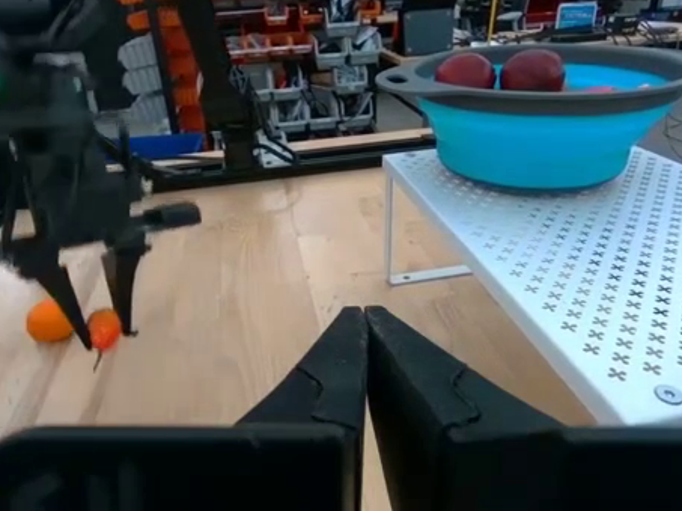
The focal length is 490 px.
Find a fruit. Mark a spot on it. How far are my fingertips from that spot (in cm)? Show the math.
Where the fingertips would meet: pixel (360, 327), depth ≈ 10.9 cm
Fruit: pixel (532, 71), depth ≈ 36.6 cm
Ahead = object depth − fingertip depth = 36.6 − 10.9 = 25.7 cm
Right of the fingertips ≈ 15.5 cm
Down from the fingertips ≈ -14.8 cm
Total distance = √(ahead² + right² + down²) = √(25.7² + 15.5² + (-14.8)²) = 33.5 cm
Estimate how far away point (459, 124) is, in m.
0.34
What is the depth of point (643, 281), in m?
0.26
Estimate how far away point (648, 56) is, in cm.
38.3
